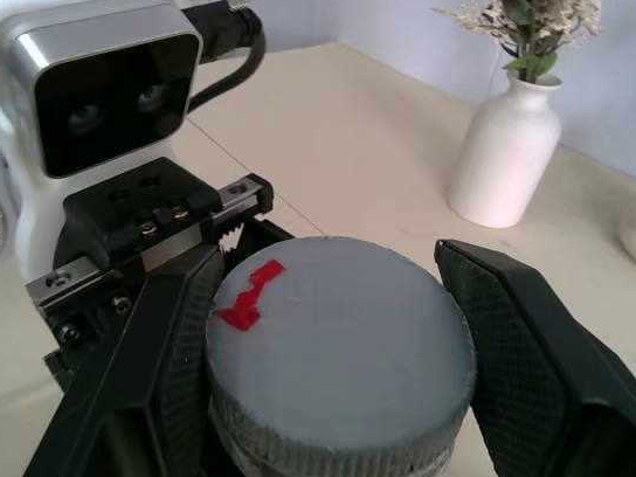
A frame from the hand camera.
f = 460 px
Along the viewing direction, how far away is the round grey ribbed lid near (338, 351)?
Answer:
About 3.1 inches.
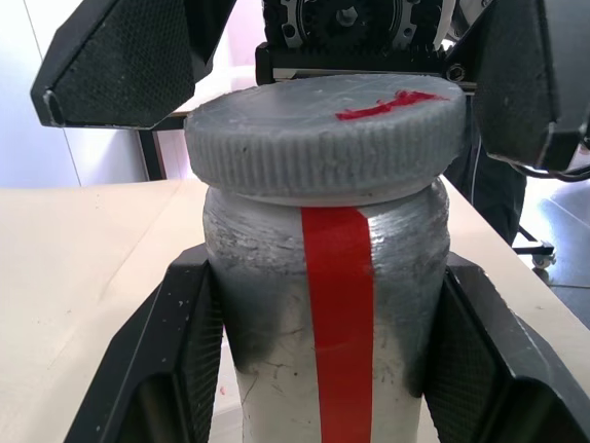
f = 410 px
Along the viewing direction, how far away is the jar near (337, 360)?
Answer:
About 2.7 inches.
